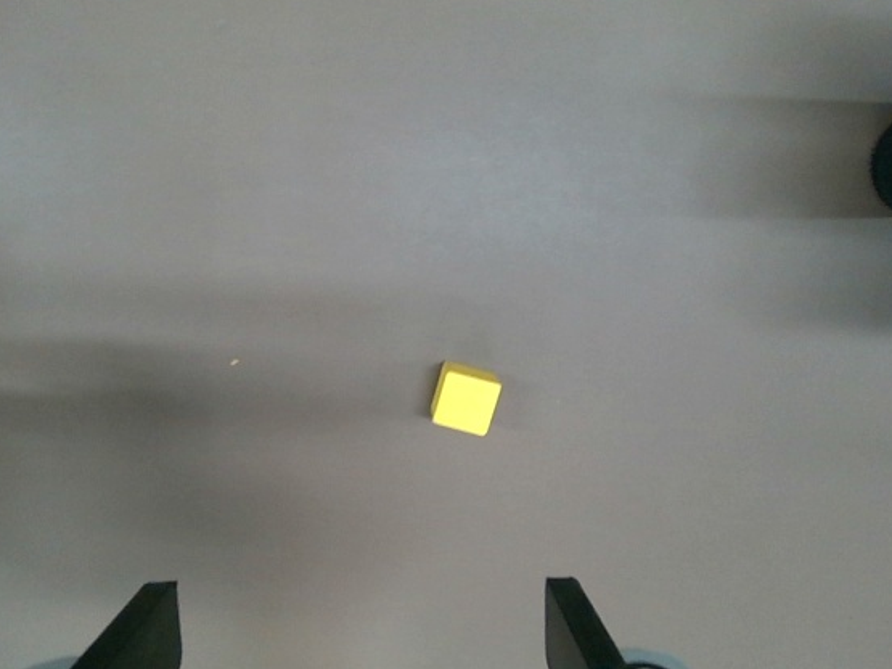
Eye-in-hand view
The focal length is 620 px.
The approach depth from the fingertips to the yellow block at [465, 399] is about 38.5 cm.
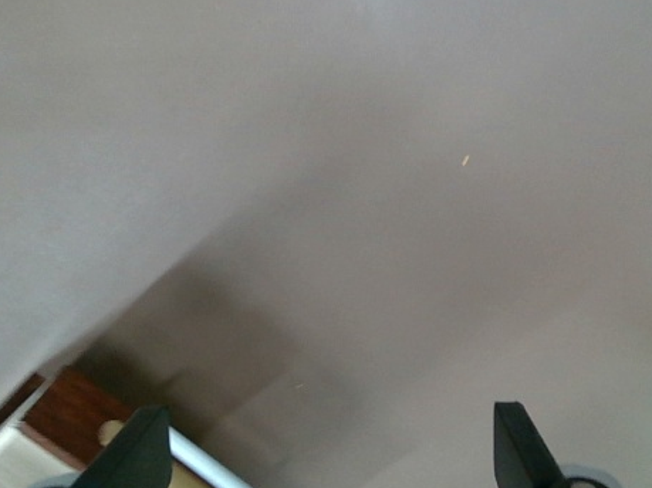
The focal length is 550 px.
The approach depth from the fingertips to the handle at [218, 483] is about 29.5 cm.
